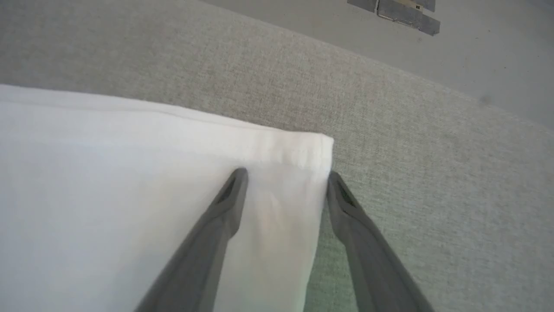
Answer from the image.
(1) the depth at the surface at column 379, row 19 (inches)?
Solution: Roughly 19.9 in from the viewpoint.
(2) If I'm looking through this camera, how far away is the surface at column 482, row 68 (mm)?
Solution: Roughly 519 mm.
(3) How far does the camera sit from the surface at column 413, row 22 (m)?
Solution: I'd say 0.511 m.
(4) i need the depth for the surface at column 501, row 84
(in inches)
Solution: Somewhere near 20.4 in.
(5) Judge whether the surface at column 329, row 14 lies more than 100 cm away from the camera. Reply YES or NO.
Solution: NO.
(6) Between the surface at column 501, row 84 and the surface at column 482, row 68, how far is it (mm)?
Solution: Just about 66 mm.
